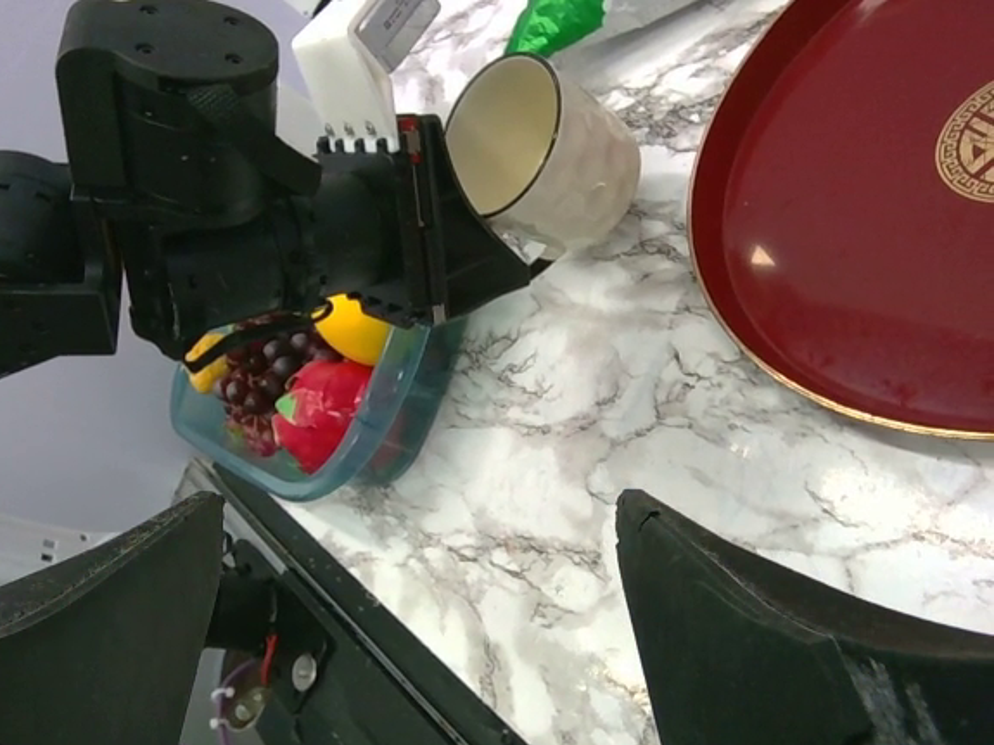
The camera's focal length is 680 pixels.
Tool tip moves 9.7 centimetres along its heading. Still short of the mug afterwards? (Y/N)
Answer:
Y
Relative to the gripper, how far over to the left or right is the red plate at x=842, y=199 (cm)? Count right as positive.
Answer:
21.6
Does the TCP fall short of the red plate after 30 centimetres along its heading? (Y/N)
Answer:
N
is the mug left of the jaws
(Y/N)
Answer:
N
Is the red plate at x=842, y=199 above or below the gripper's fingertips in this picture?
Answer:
above
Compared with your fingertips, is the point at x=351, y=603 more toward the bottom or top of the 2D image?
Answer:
bottom
